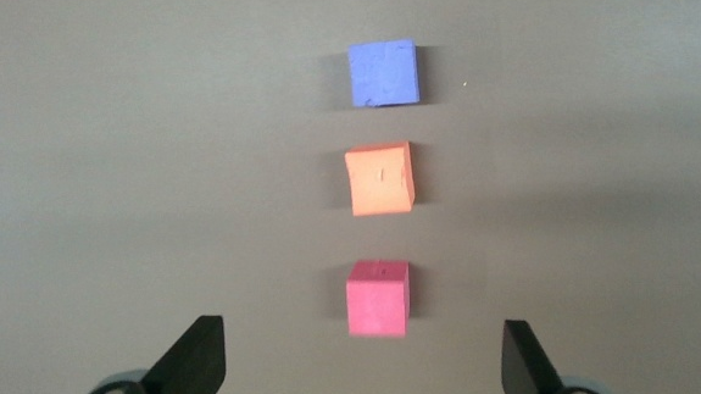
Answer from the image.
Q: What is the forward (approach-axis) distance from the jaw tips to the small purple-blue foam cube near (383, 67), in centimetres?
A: 29.7 centimetres or so.
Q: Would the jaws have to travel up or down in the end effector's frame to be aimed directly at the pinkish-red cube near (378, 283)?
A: Go down.
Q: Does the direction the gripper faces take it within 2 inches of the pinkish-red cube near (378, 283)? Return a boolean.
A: false
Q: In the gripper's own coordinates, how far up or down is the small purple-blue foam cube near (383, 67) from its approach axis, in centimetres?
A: The gripper should go 13.1 centimetres up.
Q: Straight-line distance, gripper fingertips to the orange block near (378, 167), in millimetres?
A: It's 309 millimetres.
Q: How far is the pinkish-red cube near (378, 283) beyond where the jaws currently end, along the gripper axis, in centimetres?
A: Approx. 31.6 centimetres.
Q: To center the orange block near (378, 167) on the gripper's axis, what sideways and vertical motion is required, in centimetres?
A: The gripper should go 0.5 centimetres left and 3.5 centimetres up.
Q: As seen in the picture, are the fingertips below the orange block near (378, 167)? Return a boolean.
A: True.
